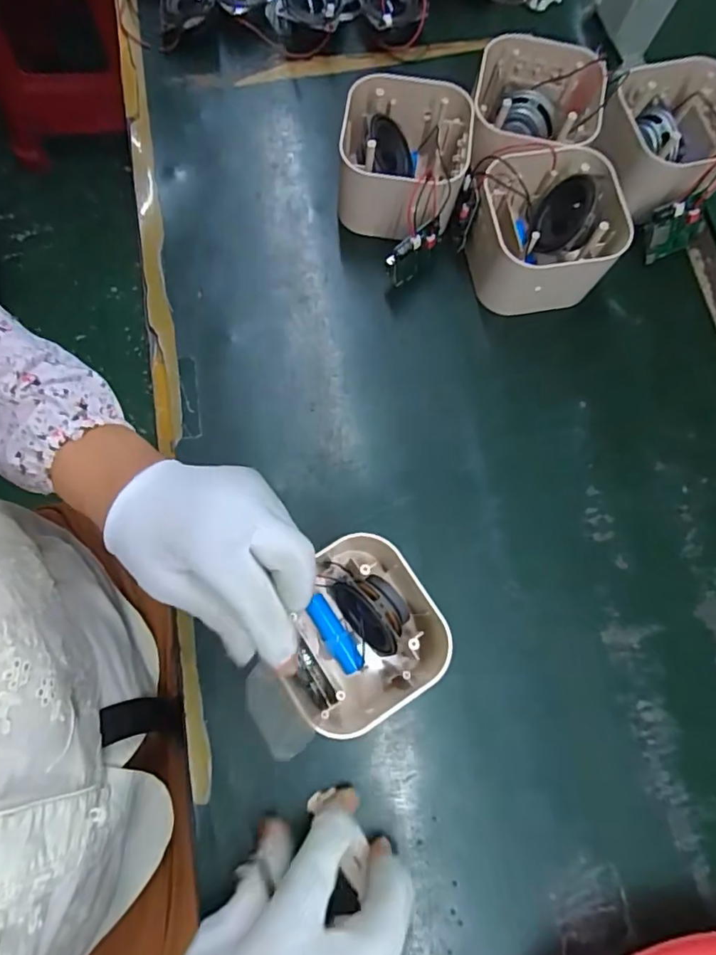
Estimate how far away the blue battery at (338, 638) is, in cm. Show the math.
Edge pixels: (310, 599), (358, 671)
Physical span ~ 5.3 cm
Apparent span = sqrt((358 - 310)**2 + (671 - 599)**2) = 87 px
Focal length ~ 540 px
Depth = focal length * physical span / apparent span = 540 * 5.3 / 87 = 32.9 cm
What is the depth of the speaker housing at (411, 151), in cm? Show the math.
Edge pixels: (394, 74), (394, 241)
Physical span ~ 12.3 cm
Apparent span = 241 - 74 = 167 px
Depth = focal length * physical span / apparent span = 540 * 12.3 / 167 = 39.8 cm
